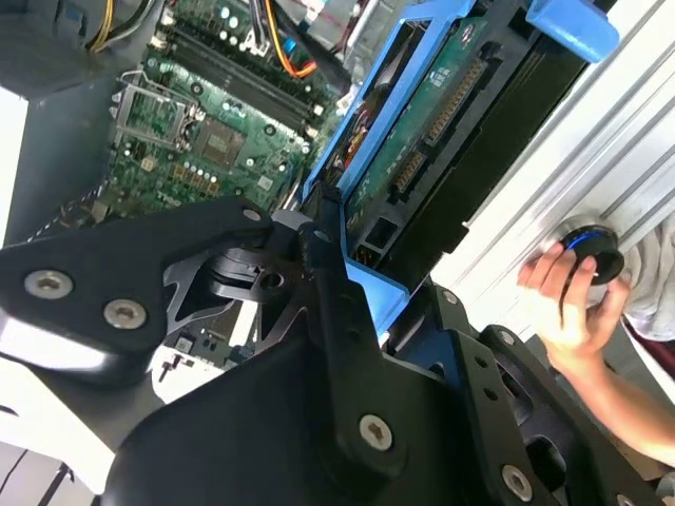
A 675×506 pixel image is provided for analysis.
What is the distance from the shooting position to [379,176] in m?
0.130

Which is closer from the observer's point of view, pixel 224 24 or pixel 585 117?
pixel 224 24

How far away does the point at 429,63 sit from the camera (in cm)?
12.8

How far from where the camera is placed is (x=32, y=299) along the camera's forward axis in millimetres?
62

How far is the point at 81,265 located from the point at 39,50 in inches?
13.48

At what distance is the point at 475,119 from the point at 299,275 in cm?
6.2

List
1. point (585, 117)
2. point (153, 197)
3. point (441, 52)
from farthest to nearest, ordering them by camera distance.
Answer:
point (153, 197) > point (585, 117) > point (441, 52)

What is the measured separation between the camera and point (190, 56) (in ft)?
1.176

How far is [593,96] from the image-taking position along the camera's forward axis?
38.9 cm

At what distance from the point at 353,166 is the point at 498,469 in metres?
0.113

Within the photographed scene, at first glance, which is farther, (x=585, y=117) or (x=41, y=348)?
(x=585, y=117)

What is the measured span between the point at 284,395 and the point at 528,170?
0.428 m

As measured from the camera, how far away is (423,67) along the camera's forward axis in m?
0.129

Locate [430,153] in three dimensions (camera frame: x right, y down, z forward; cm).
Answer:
(2.6, -2.7, 11.6)

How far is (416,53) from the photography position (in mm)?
139

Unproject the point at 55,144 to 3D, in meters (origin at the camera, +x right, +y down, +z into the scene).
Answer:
(-0.211, -0.080, 0.312)

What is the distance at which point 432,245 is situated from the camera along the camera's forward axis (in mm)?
124

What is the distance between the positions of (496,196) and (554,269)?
3.82 inches

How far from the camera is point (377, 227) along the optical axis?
12.6 cm

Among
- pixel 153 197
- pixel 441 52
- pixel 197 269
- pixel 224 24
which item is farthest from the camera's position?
pixel 153 197

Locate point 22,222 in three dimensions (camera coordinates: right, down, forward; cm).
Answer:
(-24.4, -2.2, 32.3)

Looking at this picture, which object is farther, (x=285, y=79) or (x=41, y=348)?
(x=285, y=79)

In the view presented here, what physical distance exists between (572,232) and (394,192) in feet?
1.297
